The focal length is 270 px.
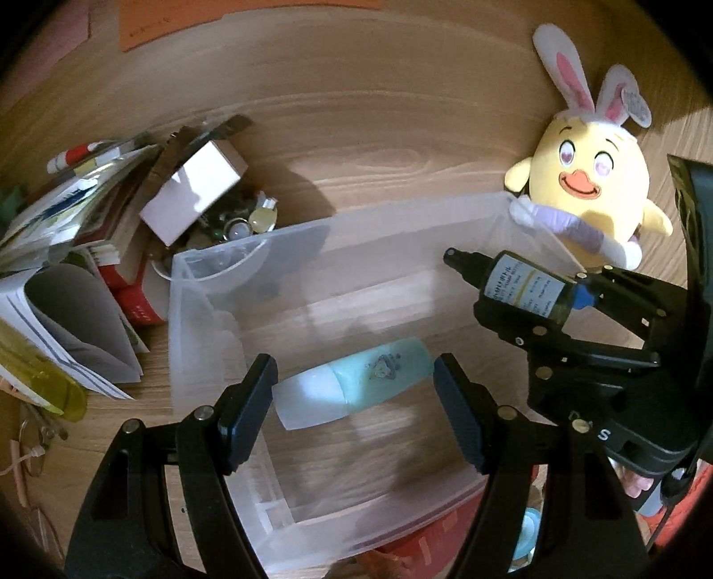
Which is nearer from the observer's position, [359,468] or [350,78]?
[359,468]

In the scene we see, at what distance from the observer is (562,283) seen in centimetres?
11.4

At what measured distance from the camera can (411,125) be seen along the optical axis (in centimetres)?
22.5

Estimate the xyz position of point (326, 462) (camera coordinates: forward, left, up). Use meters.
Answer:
(0.141, 0.018, -0.106)

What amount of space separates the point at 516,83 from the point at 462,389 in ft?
1.023

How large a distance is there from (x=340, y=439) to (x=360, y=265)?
0.122 m

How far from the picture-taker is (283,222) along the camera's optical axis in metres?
0.268

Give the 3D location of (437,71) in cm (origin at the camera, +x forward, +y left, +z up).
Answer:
(18.2, -7.4, 19.7)

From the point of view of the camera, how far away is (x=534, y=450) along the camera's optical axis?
0.050m

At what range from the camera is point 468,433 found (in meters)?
0.070

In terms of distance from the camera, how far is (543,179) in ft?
0.765

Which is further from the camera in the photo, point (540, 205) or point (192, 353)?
point (540, 205)

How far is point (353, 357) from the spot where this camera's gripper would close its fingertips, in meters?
0.022

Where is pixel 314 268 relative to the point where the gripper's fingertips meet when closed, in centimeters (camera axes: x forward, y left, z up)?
(5.4, 2.8, 4.8)

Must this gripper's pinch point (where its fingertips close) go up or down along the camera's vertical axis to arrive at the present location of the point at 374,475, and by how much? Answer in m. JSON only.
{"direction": "down", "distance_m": 0.079}

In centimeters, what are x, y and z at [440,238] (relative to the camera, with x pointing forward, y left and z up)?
(21.1, -6.7, 4.0)

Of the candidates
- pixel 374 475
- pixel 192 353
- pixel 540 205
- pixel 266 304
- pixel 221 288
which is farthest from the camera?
pixel 540 205

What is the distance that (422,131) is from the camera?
0.232 m

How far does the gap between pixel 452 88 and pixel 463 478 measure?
12.57 inches

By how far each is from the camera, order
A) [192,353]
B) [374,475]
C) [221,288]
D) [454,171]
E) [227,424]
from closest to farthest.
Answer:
[227,424], [192,353], [374,475], [221,288], [454,171]

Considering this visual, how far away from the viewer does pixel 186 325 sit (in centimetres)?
11.8

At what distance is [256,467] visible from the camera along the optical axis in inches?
4.82

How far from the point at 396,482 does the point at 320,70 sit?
0.298 meters

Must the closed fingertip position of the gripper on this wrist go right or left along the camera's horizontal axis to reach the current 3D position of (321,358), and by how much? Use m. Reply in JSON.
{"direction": "left", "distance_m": 0.024}

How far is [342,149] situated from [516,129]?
8.34 inches

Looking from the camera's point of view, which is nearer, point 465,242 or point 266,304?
point 266,304

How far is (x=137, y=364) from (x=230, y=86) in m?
0.230
